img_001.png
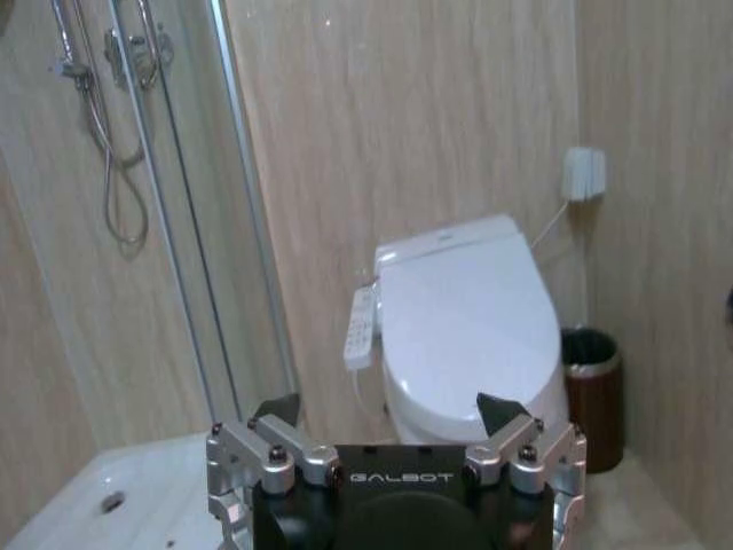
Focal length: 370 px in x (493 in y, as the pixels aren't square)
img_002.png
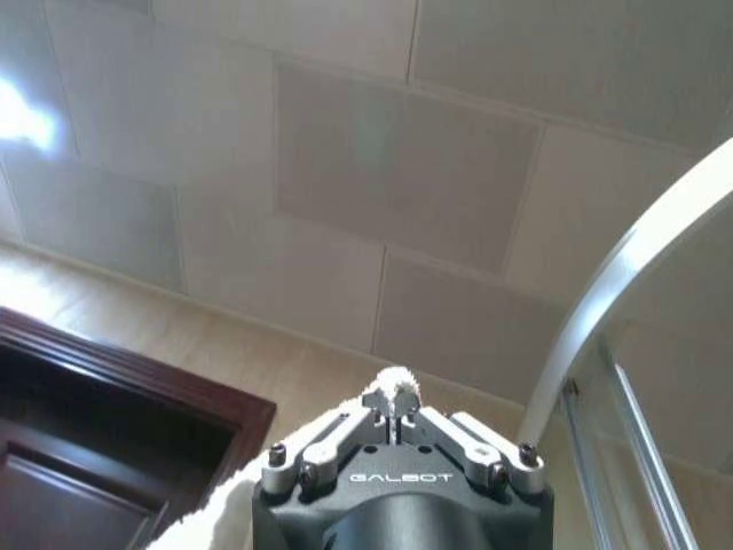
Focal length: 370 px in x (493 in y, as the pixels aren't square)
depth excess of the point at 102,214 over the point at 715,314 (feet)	1
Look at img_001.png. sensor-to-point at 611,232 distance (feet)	4
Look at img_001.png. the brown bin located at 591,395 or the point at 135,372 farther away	point at 135,372
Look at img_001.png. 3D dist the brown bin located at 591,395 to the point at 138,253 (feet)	5
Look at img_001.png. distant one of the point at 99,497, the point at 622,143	point at 99,497
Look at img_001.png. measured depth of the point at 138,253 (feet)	4
